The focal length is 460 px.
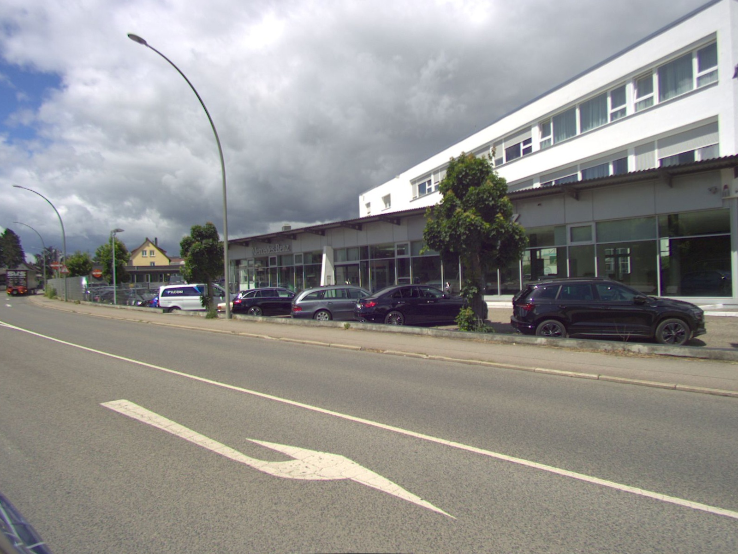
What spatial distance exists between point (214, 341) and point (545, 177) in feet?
66.0

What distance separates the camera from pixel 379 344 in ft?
35.0

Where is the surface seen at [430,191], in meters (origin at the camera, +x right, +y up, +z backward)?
(5.76, 7.81, -43.32)

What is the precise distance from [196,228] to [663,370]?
73.5ft

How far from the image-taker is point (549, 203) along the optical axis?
21.3 meters

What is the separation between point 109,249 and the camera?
118ft

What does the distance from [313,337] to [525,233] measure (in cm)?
636

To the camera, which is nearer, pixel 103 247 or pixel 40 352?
pixel 40 352

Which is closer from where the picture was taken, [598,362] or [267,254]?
[598,362]

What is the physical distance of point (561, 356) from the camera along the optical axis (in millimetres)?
8608

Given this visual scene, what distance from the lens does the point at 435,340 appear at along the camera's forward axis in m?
11.1

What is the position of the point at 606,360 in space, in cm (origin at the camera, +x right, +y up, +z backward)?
(419, -143, -818)

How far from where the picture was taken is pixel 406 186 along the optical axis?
4100 cm

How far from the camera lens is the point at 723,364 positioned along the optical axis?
757 centimetres

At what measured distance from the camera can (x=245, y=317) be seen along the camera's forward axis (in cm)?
1756

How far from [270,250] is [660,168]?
92.9 feet

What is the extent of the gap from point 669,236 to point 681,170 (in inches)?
95.6

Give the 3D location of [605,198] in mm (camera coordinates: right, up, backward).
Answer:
(10011, 3215, -19591)

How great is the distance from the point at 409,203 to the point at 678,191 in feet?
80.2

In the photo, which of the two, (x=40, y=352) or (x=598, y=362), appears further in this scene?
(x=40, y=352)

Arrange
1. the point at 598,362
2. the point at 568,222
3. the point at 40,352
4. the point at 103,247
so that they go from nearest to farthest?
the point at 598,362 → the point at 40,352 → the point at 568,222 → the point at 103,247

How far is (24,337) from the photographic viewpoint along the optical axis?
44.3 ft

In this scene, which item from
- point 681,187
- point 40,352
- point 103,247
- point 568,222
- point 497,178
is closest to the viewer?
point 40,352
